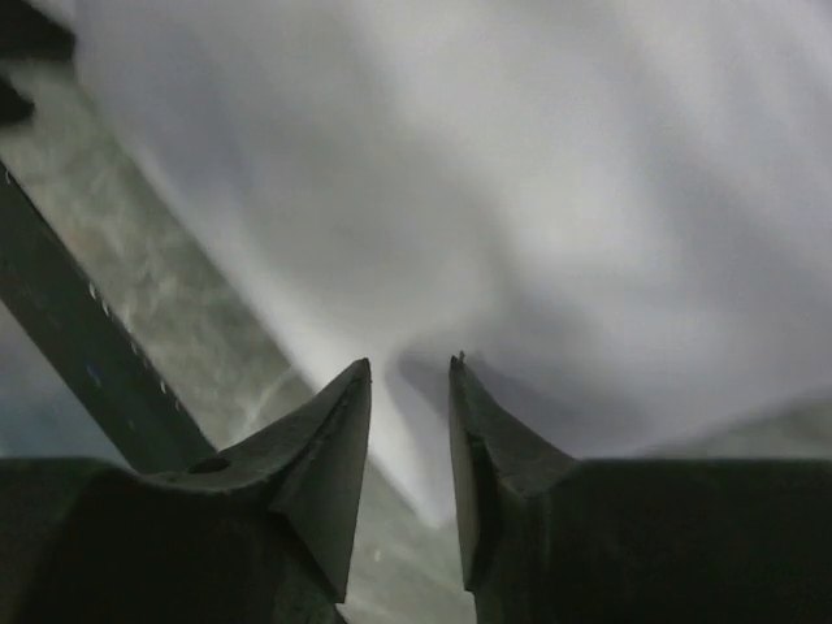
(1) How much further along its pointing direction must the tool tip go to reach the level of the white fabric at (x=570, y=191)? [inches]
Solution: 0.7 inches
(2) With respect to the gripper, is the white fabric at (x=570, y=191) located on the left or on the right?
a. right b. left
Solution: a.
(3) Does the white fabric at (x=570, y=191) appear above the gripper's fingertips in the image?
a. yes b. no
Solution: a.
